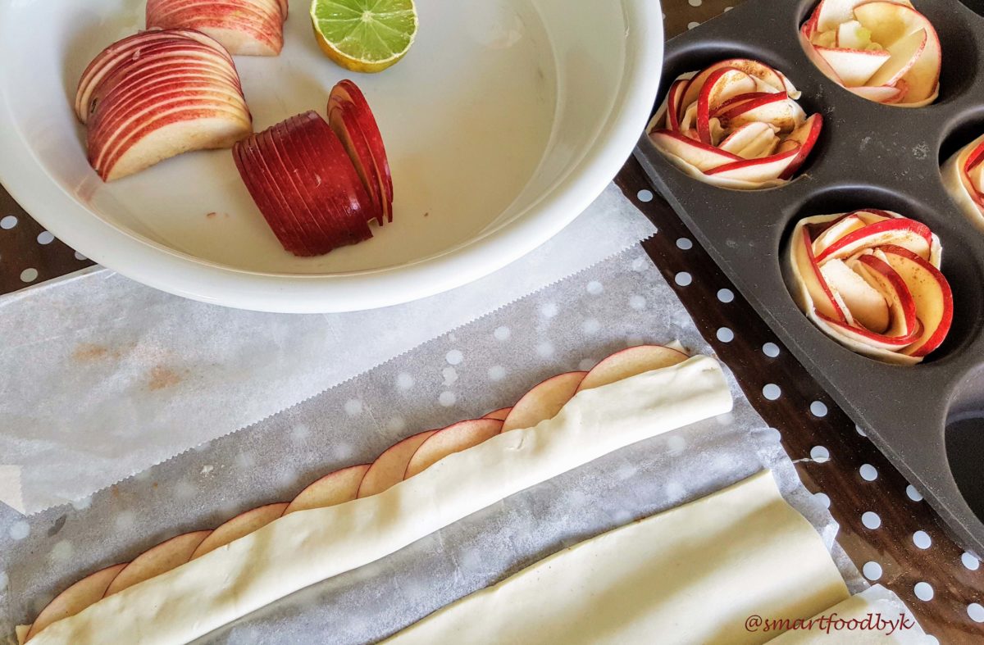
Q1. Determine the physical width of the apple rose pastry at (735, 124). Answer in inches.
A1. 3.0 in.

Q2. how far away is the red-skinned apple slice at (134, 53) from the camera in this shot
Answer in inches.
A2. 15.5 in.

Q3. Figure out the length of the thinly sliced apple at (368, 133). Answer in inches.
A3. 2.3 in.

